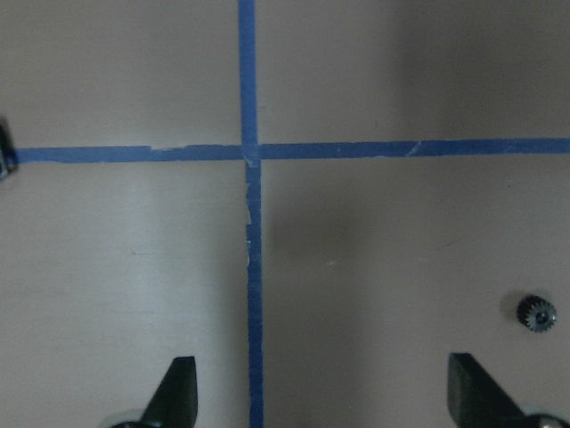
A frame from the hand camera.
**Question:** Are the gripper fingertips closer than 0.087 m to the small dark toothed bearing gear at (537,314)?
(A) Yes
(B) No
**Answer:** (B) No

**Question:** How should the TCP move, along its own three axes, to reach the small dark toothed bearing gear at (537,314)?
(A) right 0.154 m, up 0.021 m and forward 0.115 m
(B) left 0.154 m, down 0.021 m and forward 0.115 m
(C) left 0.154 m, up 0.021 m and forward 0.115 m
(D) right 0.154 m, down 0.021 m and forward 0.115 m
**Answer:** (D) right 0.154 m, down 0.021 m and forward 0.115 m

